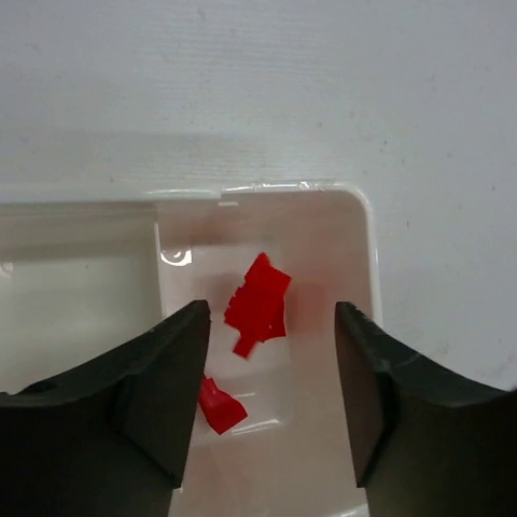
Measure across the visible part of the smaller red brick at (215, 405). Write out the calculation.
Physical span: about 1.7 cm
Edges: (205, 416), (227, 394)
Span in the image = sqrt((227 - 205)^2 + (416 - 394)^2) = 31 px
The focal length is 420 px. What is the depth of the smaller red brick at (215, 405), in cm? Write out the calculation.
Depth = focal length * physical span / span in the image = 420 * 1.7 / 31 = 23.0 cm
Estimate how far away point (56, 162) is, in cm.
22.3
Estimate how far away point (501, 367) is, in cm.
32.4
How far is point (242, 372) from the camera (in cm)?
25.2
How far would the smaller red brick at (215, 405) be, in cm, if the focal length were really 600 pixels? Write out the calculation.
Depth = focal length * physical span / span in the image = 600 * 1.7 / 31 = 32.9 cm
